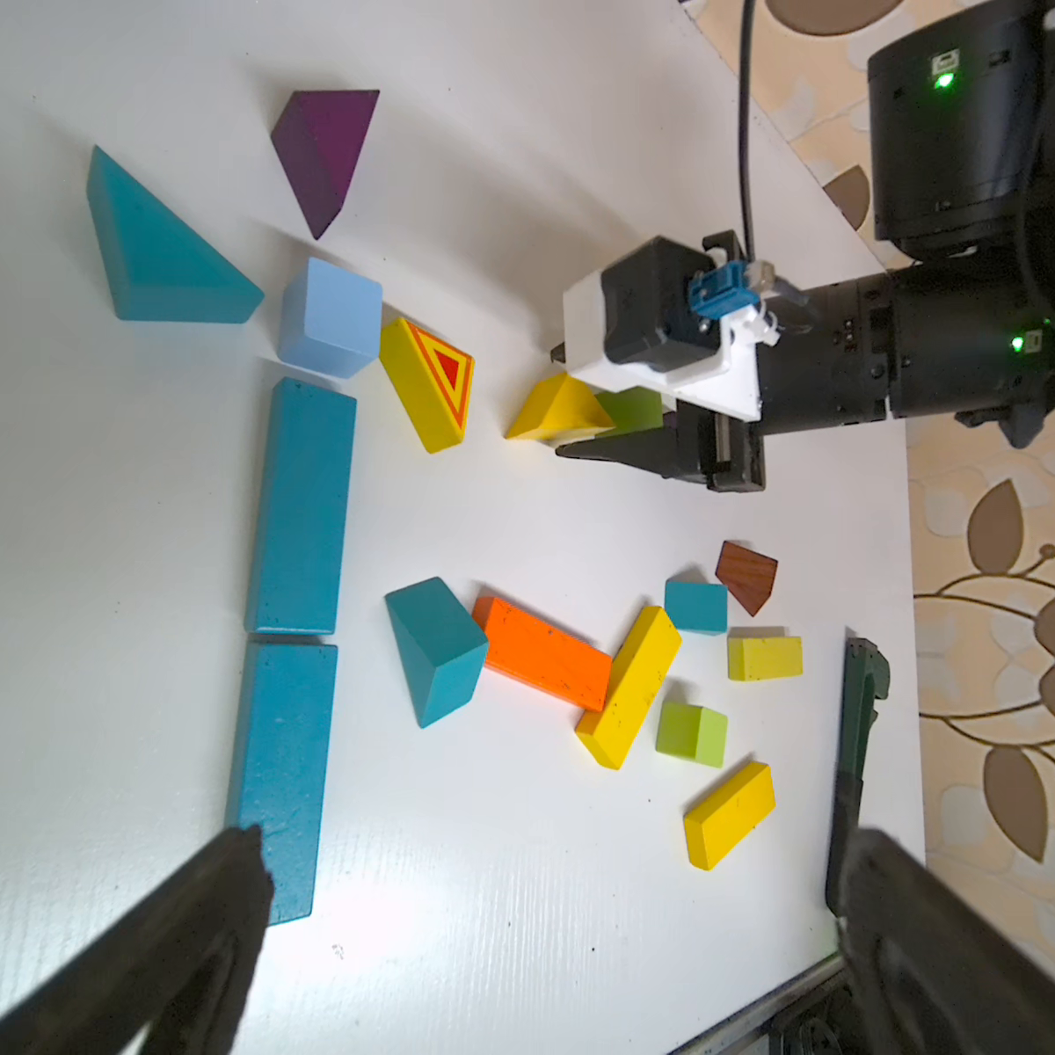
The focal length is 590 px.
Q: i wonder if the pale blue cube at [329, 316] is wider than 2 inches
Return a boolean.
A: False
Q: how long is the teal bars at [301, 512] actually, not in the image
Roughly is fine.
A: Approx. 4 inches
